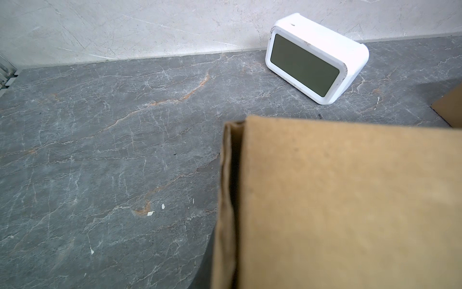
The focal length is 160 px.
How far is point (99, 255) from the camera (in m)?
0.158
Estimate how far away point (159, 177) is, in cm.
19.8
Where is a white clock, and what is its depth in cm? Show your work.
Position in the image: (318, 59)
Endpoints: (273, 26), (351, 81)
Size in the image = √((351 − 273)² + (81 − 26)²) = 95 px
Physical size ≈ 13.2 cm
Depth = focal length × physical size / size in the image = 160 × 13.2 / 95 = 22.2 cm
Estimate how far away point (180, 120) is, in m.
0.242
